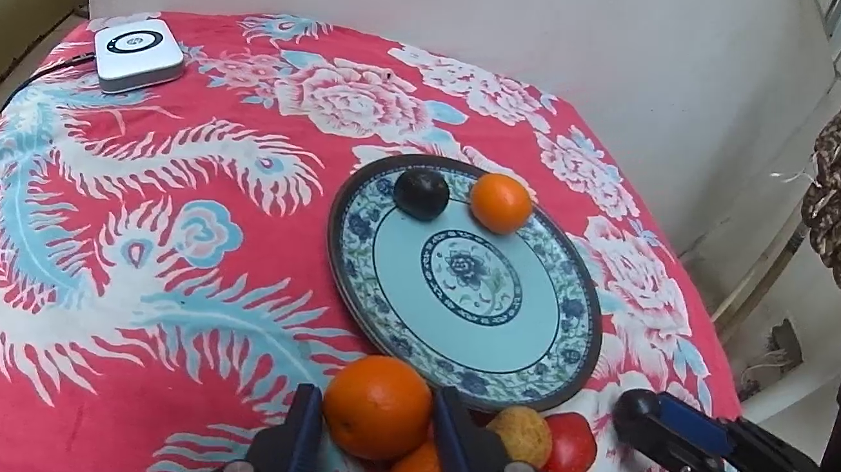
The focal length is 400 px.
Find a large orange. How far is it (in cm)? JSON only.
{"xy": [377, 405], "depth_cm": 11.2}
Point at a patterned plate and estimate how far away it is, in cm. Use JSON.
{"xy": [499, 318], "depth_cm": 17.8}
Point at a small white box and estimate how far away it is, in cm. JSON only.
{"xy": [137, 54], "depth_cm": 18.9}
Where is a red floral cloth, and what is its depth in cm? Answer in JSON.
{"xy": [133, 304], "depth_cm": 13.0}
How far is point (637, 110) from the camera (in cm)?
43.6
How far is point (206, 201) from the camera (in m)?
0.165
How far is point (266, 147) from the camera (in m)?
0.197
